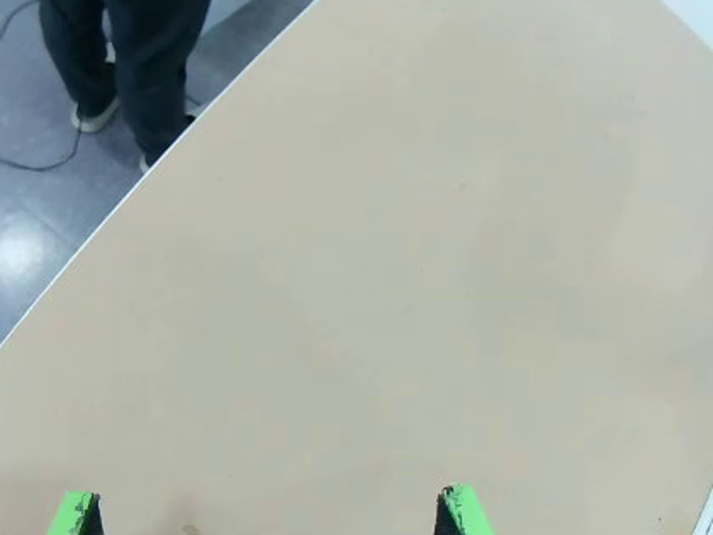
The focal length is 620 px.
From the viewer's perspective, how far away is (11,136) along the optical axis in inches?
50.26

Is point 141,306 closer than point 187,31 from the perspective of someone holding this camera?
Yes

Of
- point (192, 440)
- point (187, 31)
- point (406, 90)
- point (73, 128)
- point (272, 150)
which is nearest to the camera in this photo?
point (192, 440)

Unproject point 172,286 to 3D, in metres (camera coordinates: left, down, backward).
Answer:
(0.130, 0.012, -0.422)

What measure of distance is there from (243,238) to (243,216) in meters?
0.02

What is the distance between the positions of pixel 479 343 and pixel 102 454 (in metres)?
0.30

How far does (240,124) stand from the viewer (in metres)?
0.47

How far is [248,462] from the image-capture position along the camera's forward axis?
405 millimetres

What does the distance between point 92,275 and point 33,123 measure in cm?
112.3

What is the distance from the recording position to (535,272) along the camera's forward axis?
0.52 m

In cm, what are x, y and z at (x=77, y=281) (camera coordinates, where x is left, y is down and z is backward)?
(19.6, 0.7, -40.2)

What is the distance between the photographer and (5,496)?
0.35m

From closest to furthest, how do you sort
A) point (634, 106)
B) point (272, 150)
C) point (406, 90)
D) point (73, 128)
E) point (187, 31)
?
point (272, 150) < point (406, 90) < point (634, 106) < point (187, 31) < point (73, 128)

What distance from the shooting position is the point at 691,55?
69.1 centimetres

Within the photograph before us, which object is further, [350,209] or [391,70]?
[391,70]

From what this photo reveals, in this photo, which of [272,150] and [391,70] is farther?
[391,70]

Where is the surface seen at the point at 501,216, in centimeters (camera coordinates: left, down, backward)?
(-12.5, -4.5, -52.0)

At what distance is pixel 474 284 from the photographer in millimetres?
494

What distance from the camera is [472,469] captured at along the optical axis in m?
0.45

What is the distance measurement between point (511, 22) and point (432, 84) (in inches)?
5.55

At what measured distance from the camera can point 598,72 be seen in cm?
61.4

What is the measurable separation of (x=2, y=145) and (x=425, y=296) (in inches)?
48.12

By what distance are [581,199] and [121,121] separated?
115.2cm
